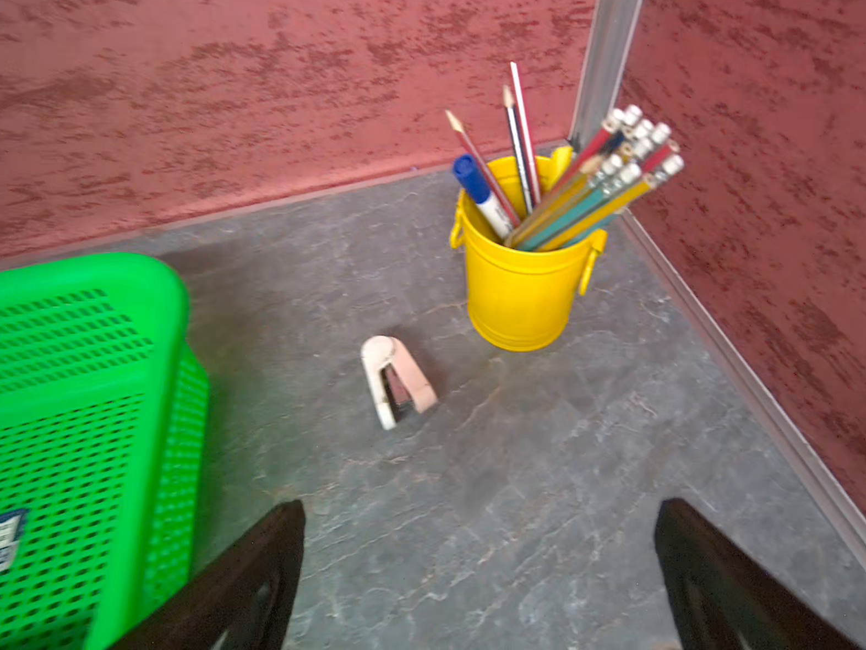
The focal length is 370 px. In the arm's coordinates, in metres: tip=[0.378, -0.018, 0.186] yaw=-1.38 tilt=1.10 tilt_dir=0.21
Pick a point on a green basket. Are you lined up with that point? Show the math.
Green basket: pixel (81, 384)
Where the gripper would land if lowered vertically: (484, 575)
Error right in the image ≈ -0.322 m
Error up in the image ≈ 0.114 m
Image right, in the arm's axes = (cos(yaw), sin(yaw)) = (cos(-1.38), sin(-1.38)) = (0.190, -0.982)
Image up, in the arm's axes = (-sin(yaw), cos(yaw)) = (0.982, 0.190)
Move = error right × image right + error up × image up = -0.322 × (0.190, -0.982) + 0.114 × (0.982, 0.190) = (0.051, 0.338) m
Target = tip + move = (0.378, -0.018) + (0.051, 0.338) = (0.429, 0.320) m
Distance to move = √(0.051² + 0.338²) = 0.342 m
Lined up (within 0.02 m)? 0.342 ≥ 0.02, so no
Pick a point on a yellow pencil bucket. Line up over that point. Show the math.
Yellow pencil bucket: pixel (522, 286)
Where the gripper would land if lowered vertically: (484, 575)
Error right in the image ≈ 0.027 m
Error up in the image ≈ 0.146 m
Image right, in the arm's axes = (cos(yaw), sin(yaw)) = (cos(-1.38), sin(-1.38)) = (0.190, -0.982)
Image up, in the arm's axes = (-sin(yaw), cos(yaw)) = (0.982, 0.190)
Move = error right × image right + error up × image up = 0.027 × (0.190, -0.982) + 0.146 × (0.982, 0.190) = (0.149, 0.001) m
Target = tip + move = (0.378, -0.018) + (0.149, 0.001) = (0.527, -0.017) m
Distance to move = √(0.149² + 0.001²) = 0.149 m
Lined up to begin with (within 0.02 m)? 0.149 ≥ 0.02, so no
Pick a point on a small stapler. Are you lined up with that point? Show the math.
Small stapler: pixel (397, 382)
Where the gripper would land if lowered vertically: (484, 575)
Error right in the image ≈ -0.065 m
Error up in the image ≈ 0.112 m
Image right, in the arm's axes = (cos(yaw), sin(yaw)) = (cos(-1.38), sin(-1.38)) = (0.190, -0.982)
Image up, in the arm's axes = (-sin(yaw), cos(yaw)) = (0.982, 0.190)
Move = error right × image right + error up × image up = -0.065 × (0.190, -0.982) + 0.112 × (0.982, 0.190) = (0.098, 0.085) m
Target = tip + move = (0.378, -0.018) + (0.098, 0.085) = (0.476, 0.067) m
Distance to move = √(0.098² + 0.085²) = 0.130 m
Lined up (within 0.02 m)? 0.130 ≥ 0.02, so no
